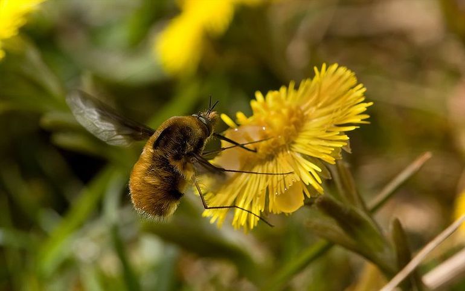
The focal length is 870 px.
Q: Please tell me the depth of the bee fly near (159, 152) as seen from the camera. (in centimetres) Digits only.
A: 8.4
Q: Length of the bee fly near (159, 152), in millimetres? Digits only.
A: 23
